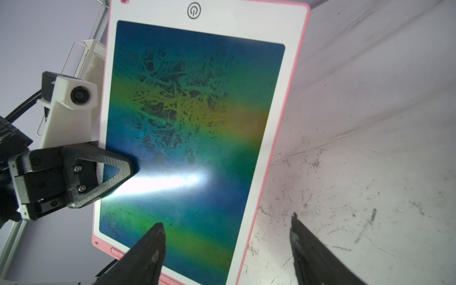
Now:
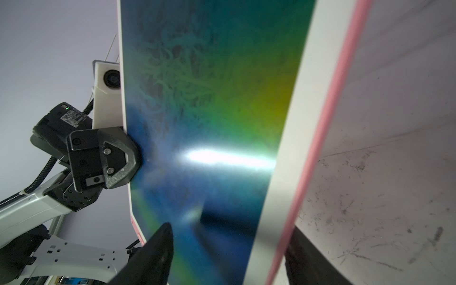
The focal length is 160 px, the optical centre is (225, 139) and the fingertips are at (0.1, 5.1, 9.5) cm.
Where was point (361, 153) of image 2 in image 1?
[316, 151]
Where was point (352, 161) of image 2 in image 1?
[309, 159]
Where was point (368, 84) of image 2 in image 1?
[317, 91]
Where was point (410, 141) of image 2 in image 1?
[350, 138]
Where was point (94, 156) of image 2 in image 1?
[55, 176]
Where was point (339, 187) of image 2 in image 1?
[300, 184]
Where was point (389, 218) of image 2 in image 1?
[339, 206]
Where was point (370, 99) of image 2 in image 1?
[319, 104]
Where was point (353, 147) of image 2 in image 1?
[309, 146]
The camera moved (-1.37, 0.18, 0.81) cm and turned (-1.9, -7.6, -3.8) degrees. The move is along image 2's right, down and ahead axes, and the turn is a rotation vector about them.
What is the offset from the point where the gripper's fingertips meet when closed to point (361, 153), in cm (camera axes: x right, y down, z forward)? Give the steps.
Same point in image 1: (316, 151)
Lens distortion: small
Corrected for the turn = (316, 151) rotated by (1.9, 7.6, 3.8) degrees = (345, 154)
Shift in x = 345 - 361 = -16 px
Pixels from centre = 345 - 225 = 120 px
Depth = (focal length · move right - pixels from centre · move ahead) / shift = (160 · (-1.37) - 120 · 0.81) / (-16) = (-219.2 - 97.2) / (-16) = -316.4 / (-16) = 19.8 cm
Right of the camera = (x - centre x) · depth / focal length = (361 - 225) · 19.8 / 160 = 16.8 cm
Down from the camera = (y - centre y) · depth / focal length = (153 - 139) · 19.8 / 160 = 1.7 cm
From the fingertips = (right, down, depth) - fingertips = (16.8, 1.7, 19.8) - (0.1, 5.1, 9.5) = (16.7, -3.4, 10.3) cm
If I closed now, would that point be between the fingertips? no
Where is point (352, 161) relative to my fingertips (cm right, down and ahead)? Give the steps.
Same point in image 1: (309, 159)
Lens distortion: small
Corrected for the turn = (309, 159) rotated by (1.9, 7.6, 3.8) degrees = (336, 162)
Shift in x = 336 - 352 = -16 px
Pixels from centre = 336 - 225 = 111 px
Depth = (focal length · move right - pixels from centre · move ahead) / shift = (160 · (-1.37) - 111 · 0.81) / (-16) = (-219.2 - 89.91) / (-16) = -309.11 / (-16) = 19.3 cm
Right of the camera ≈ 15.4 cm
Down from the camera ≈ 2.4 cm
From the fingertips = (right, down, depth) - fingertips = (15.4, 2.4, 19.3) - (0.1, 5.1, 9.5) = (15.3, -2.7, 9.8) cm
If I closed now, would that point be between the fingertips? no
